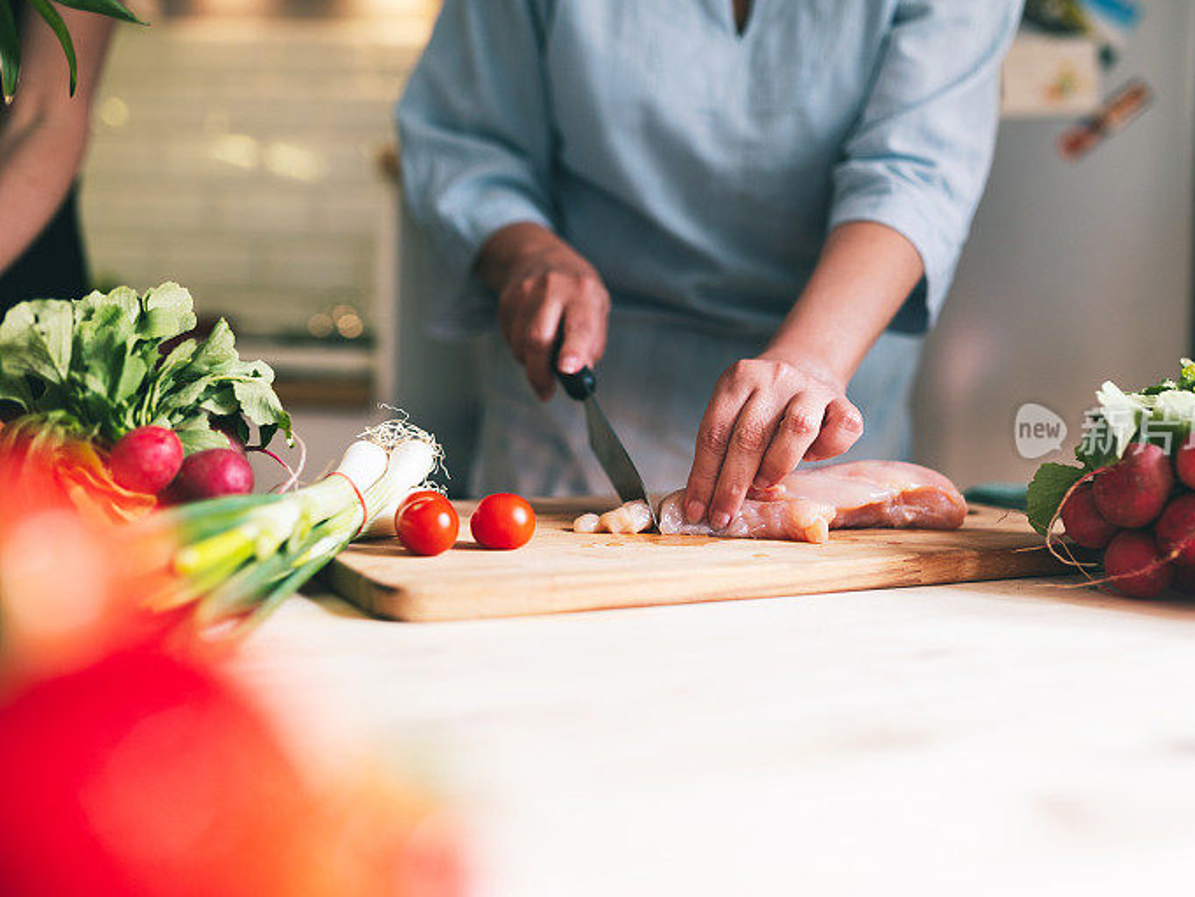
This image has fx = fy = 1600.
Between the surface at [690, 51] and the kitchen knife, which is nearer the lens?

the kitchen knife

Say the depth of the bunch of radish at [1183, 520].

0.722 metres

How far from the camera would you say the raw chicken fillet is?

0.860 metres

Quick one: depth of the surface at [823, 35]?

1.131 metres

